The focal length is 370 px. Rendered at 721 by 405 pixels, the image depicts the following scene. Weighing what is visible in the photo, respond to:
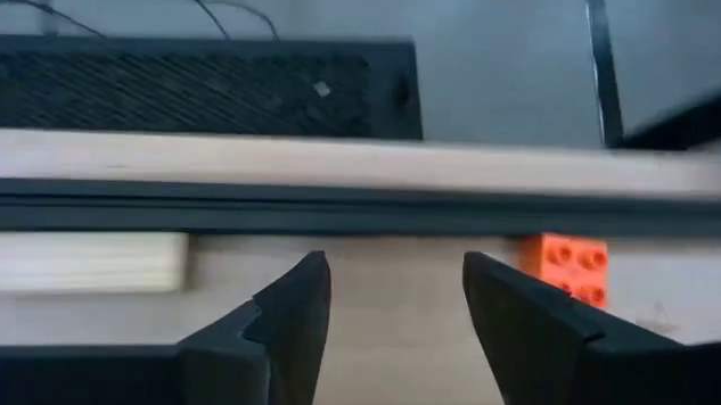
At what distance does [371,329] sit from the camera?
17.1 centimetres

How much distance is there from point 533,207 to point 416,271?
6.3 cm

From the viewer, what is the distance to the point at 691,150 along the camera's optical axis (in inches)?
9.23

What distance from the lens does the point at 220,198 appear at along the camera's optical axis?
15.7cm

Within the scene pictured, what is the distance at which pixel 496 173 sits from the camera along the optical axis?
7.07 inches

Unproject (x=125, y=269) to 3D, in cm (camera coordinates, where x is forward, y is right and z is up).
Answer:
(14.9, -9.4, -2.7)

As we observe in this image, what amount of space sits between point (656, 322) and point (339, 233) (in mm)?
172

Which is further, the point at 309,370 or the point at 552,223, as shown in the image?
the point at 552,223

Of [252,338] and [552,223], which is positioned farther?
[552,223]

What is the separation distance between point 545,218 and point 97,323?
0.205 meters

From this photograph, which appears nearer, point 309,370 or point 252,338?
point 252,338

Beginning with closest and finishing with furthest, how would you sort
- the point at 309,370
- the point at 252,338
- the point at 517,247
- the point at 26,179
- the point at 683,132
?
the point at 252,338
the point at 309,370
the point at 26,179
the point at 517,247
the point at 683,132

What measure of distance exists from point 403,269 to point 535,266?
61mm

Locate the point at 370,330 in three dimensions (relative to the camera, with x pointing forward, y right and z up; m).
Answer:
(0.171, 0.005, -0.059)

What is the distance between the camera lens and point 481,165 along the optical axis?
0.181 m

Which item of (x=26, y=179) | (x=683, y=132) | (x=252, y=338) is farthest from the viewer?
(x=683, y=132)

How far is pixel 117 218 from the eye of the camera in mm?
152

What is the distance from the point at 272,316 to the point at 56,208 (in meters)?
0.136

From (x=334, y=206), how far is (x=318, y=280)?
77mm

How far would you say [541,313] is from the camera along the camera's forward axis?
0.070 meters

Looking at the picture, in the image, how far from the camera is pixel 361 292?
0.569 ft

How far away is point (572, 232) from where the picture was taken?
17.6 centimetres

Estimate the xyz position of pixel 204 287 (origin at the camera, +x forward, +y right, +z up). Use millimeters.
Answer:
(166, -69, -38)
